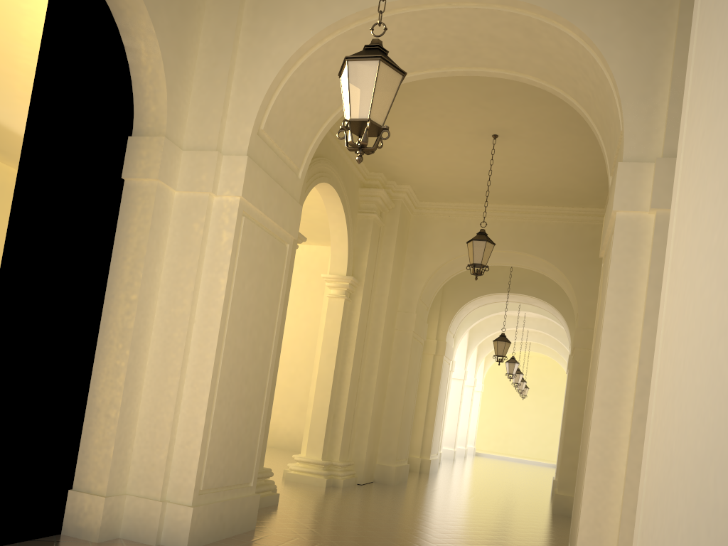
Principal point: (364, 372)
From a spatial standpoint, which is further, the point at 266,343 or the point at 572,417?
the point at 572,417

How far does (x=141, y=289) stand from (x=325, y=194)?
6.42 meters

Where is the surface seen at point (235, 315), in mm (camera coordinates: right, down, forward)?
(-1351, -600, 6554)

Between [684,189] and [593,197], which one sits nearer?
[684,189]

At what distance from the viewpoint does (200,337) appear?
6.32 meters

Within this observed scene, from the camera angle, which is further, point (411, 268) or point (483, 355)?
point (483, 355)

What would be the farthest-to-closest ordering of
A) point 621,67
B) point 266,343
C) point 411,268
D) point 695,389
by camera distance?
point 411,268 > point 266,343 > point 621,67 > point 695,389

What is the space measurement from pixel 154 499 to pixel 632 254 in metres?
4.97

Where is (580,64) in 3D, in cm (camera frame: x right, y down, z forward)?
(209, -297, 601)

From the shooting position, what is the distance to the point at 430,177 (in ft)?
42.6

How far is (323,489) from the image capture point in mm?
11884

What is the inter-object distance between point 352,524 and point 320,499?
6.41 ft

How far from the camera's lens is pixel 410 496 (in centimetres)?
1266

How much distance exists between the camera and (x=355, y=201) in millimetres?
12973

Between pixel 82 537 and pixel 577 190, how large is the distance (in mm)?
10993

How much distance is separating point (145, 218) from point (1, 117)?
388 inches

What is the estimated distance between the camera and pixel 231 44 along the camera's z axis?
645cm

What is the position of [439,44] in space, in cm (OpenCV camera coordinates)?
(81, -355, 673)

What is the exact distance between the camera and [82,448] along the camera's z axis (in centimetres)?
612

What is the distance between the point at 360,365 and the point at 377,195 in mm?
3593

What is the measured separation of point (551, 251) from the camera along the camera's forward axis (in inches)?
541

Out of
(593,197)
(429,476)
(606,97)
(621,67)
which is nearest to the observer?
(621,67)

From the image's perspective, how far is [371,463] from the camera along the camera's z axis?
14.0 m
